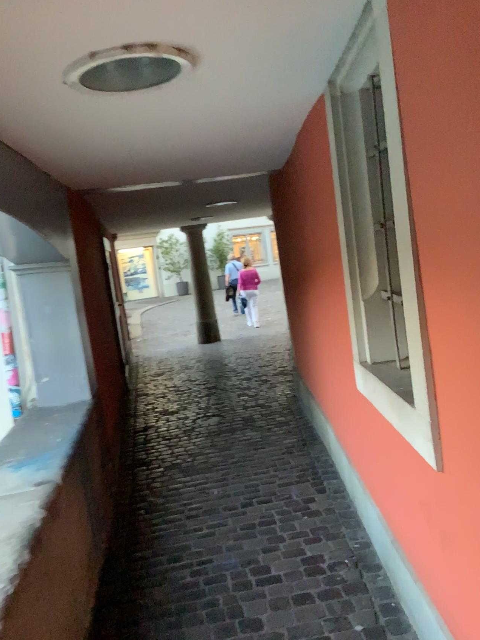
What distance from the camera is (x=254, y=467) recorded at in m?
3.95

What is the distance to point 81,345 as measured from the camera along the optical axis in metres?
3.66

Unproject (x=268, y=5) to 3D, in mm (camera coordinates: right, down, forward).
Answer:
(70, -768, 1469)

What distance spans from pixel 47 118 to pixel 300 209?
2.27 metres

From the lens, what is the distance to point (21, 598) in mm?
1659

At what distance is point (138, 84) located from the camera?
188 cm

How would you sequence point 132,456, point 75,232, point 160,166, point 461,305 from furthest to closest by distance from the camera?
point 132,456
point 75,232
point 160,166
point 461,305

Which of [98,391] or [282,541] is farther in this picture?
[98,391]

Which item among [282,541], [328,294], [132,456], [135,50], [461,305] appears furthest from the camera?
[132,456]

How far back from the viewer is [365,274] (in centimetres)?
243

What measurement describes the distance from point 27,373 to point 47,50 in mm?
2723

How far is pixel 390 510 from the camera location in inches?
92.0

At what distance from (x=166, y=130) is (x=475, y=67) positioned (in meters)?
1.76

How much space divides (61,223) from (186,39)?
6.22ft

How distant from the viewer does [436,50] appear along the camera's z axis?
45.6 inches

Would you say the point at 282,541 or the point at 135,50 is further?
the point at 282,541

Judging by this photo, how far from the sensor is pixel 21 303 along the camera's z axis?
3.68 metres

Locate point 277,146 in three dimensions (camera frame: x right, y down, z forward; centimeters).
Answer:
(21, -98, 344)

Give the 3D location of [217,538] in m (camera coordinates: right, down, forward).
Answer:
(-0.11, 1.08, 3.00)

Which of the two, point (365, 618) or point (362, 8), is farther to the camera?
point (365, 618)

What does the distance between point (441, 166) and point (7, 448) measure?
2411mm

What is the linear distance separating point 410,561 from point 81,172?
2.54 meters

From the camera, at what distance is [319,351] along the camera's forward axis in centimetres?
364
